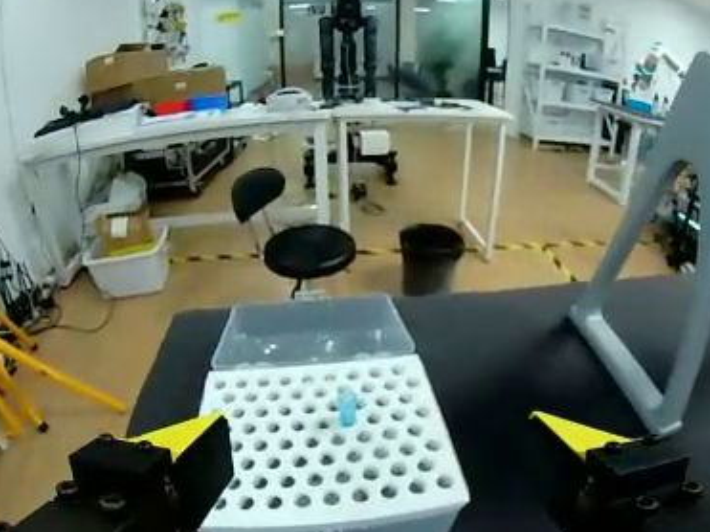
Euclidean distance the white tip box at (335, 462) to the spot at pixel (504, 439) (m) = 0.14
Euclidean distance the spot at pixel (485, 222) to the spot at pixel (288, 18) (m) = 4.34
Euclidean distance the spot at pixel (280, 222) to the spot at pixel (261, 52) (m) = 3.98
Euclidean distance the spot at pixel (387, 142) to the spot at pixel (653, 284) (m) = 2.72
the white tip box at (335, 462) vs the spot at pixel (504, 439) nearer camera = white tip box at (335, 462)
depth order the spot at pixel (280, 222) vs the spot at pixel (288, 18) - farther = spot at pixel (288, 18)
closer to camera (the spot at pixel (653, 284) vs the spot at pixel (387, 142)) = spot at pixel (653, 284)
